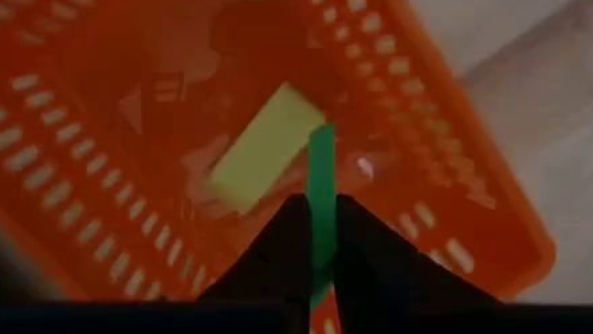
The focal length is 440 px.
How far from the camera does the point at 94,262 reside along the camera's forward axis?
0.123 m

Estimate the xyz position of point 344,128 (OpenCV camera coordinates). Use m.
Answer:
(0.017, -0.014, 0.159)

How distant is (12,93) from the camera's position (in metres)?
0.123

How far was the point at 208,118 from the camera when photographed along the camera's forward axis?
0.500 feet

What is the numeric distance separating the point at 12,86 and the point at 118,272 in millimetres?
64

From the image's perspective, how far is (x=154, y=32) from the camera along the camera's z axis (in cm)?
14.3

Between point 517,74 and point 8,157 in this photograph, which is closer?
point 8,157

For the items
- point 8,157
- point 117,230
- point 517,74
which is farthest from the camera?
point 517,74

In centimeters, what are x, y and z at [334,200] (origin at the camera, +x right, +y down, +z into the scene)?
(0.9, 0.8, 10.0)

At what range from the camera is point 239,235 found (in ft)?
0.552

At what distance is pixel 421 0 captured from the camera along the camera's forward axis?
154 mm

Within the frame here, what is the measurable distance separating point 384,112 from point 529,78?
6.4 centimetres

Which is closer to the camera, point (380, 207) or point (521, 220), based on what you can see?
point (521, 220)

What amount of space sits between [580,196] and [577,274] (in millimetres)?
36

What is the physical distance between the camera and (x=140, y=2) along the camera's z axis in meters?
0.140

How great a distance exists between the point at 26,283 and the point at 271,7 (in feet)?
0.480

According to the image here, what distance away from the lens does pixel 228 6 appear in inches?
5.61

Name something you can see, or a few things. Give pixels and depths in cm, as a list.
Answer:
- small green eraser [319,188]: 10.5 cm
- pale yellow block [268,149]: 15.0 cm
